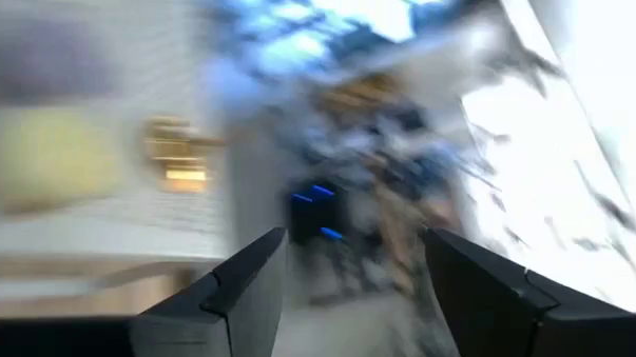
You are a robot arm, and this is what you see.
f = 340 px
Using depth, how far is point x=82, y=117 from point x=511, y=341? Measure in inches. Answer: 9.1
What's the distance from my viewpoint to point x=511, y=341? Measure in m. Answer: 0.064
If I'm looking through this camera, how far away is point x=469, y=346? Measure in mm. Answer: 79
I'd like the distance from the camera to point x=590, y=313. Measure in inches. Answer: 2.1
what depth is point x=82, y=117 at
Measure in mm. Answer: 202
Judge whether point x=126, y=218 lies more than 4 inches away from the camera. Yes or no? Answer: yes
